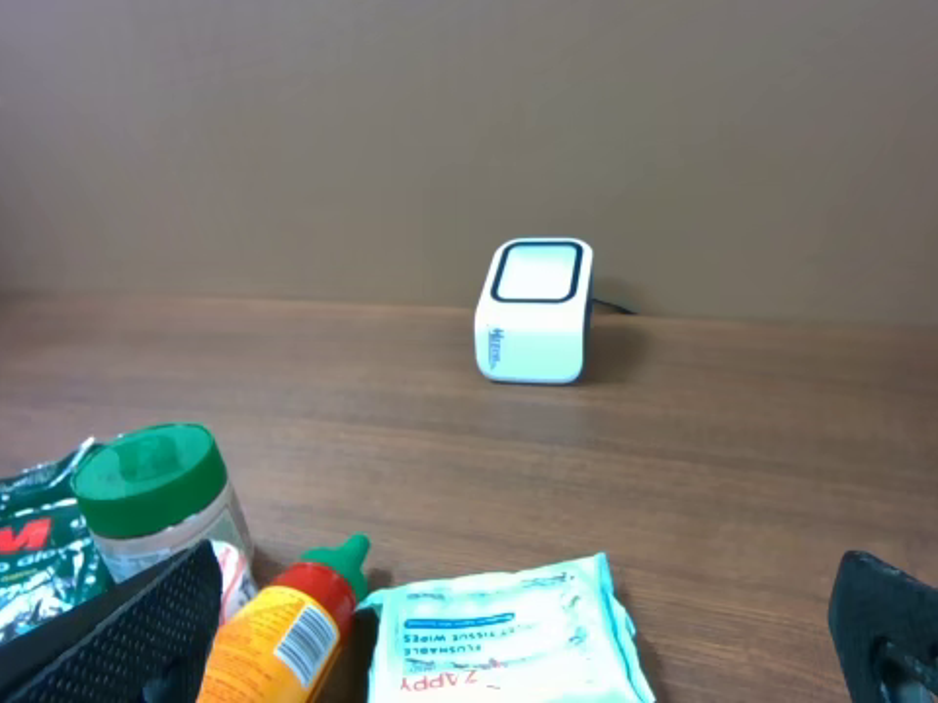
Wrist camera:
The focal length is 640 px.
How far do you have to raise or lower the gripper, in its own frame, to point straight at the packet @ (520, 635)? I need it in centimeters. down 15.5
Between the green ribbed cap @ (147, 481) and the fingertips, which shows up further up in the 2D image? The green ribbed cap @ (147, 481).
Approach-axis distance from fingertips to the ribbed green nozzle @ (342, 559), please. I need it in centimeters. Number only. 16.9
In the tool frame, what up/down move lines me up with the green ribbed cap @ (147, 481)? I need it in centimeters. down 10.9
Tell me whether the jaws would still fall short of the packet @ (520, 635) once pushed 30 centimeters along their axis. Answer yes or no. No.
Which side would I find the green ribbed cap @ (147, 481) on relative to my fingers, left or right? left
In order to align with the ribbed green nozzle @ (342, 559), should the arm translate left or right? left
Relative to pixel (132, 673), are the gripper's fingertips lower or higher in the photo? Higher.
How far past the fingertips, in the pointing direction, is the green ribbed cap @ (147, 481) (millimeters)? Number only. 172
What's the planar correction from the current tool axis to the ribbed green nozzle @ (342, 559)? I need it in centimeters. left 9.1 / down 15.3
